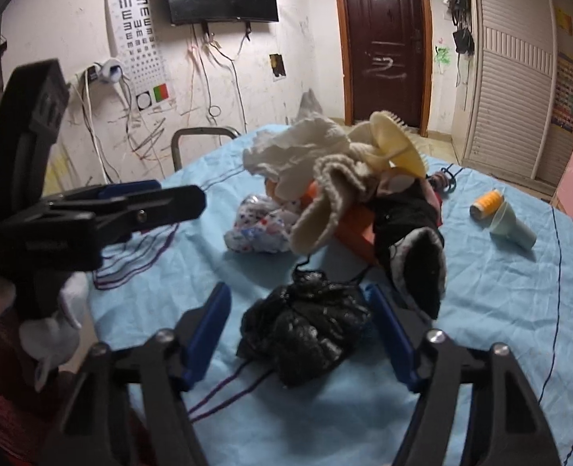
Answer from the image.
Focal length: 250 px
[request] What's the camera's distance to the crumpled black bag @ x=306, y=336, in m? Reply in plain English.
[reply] I'd say 0.088 meters.
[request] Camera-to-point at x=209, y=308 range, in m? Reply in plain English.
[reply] It's about 0.089 meters away.
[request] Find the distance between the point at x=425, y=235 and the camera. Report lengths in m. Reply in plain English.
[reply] Its depth is about 0.105 meters.
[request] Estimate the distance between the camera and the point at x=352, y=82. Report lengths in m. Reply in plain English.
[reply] It's about 2.122 meters away.
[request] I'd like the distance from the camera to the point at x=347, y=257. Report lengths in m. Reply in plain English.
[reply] That's 0.177 meters.
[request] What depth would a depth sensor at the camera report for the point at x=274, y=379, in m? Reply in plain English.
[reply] Depth: 0.116 meters.
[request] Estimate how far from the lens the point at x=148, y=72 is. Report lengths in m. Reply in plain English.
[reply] The point at x=148, y=72 sits about 0.729 meters away.
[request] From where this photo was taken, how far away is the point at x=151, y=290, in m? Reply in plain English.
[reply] About 0.172 meters.
